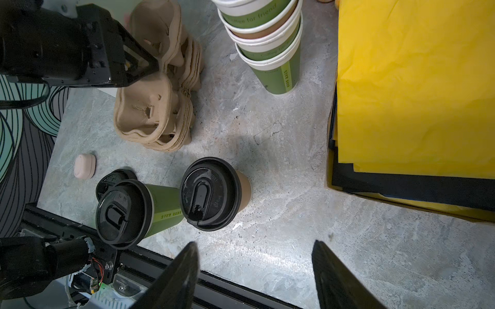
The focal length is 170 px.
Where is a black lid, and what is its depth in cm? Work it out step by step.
Pixel: (210, 187)
Opposite edges: (180, 194), (241, 194)
Span in pixels = 241 - 180 = 61 px
Physical span ≈ 7.9 cm
Depth = focal length × physical span / span in pixels = 170 × 7.9 / 61 = 22.0 cm
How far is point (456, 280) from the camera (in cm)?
20.8
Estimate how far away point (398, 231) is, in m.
0.233
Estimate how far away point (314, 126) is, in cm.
29.0
